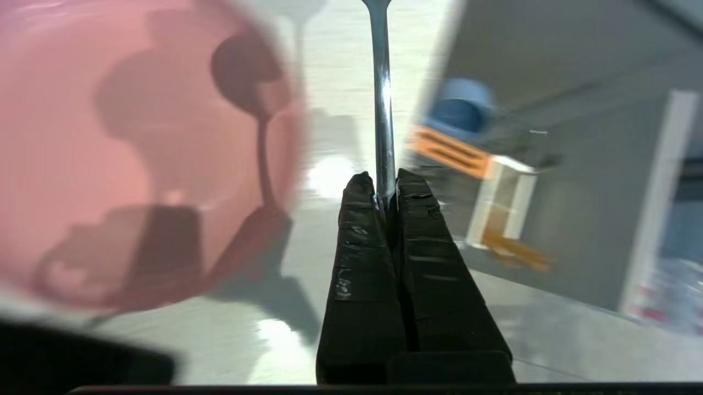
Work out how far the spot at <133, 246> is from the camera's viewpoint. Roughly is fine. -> 21 centimetres
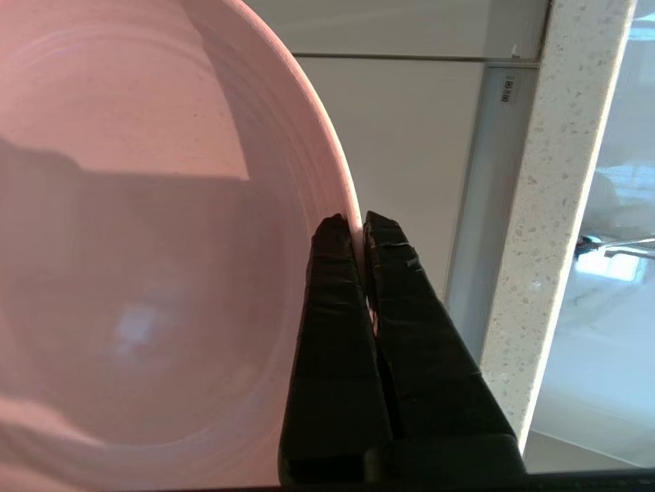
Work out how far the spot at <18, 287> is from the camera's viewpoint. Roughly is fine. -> 19 centimetres
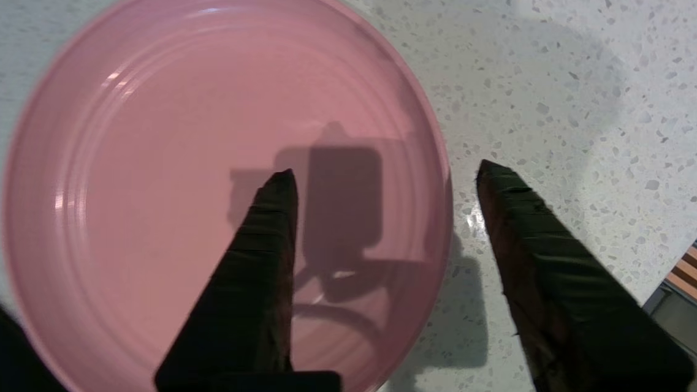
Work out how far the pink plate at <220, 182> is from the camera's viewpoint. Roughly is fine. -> 19 centimetres
